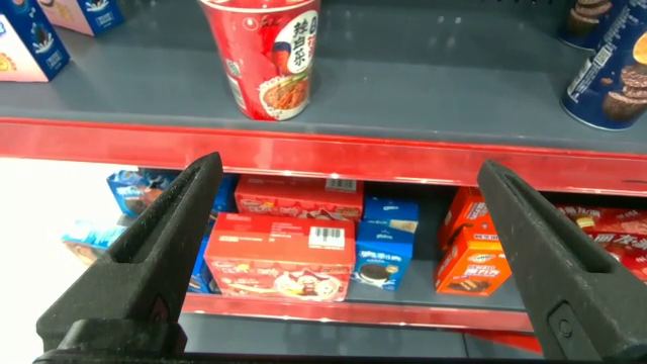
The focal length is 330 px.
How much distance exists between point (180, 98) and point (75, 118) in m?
0.099

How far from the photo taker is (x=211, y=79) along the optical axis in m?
0.348

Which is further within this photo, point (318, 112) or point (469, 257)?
point (469, 257)

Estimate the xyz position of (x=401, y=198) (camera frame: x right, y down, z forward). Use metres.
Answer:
(0.140, 0.023, 0.609)

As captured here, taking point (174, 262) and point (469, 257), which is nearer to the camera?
point (174, 262)

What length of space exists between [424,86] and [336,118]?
11.0 centimetres

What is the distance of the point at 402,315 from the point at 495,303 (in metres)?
0.181

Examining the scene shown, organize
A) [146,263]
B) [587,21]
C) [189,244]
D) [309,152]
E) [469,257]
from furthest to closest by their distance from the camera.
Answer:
[469,257], [587,21], [309,152], [189,244], [146,263]

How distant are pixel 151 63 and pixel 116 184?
14.93 inches

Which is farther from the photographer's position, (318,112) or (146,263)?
(318,112)

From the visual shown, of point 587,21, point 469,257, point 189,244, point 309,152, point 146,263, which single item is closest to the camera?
point 146,263

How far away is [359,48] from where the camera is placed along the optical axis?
39.8 cm

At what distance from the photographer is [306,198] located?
0.581 metres

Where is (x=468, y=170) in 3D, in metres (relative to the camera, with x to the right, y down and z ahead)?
(0.132, -0.015, 0.306)

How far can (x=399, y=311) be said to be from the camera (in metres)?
0.635

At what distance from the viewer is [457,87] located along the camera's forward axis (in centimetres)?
35.6

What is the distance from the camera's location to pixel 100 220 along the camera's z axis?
596 millimetres

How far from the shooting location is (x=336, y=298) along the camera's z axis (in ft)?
1.970

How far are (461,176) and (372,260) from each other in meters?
0.297

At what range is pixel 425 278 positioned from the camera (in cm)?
65.8

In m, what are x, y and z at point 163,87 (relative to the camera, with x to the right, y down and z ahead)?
(-0.165, -0.101, 0.337)

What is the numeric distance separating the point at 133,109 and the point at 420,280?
0.565m

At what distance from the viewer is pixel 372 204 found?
59.6cm
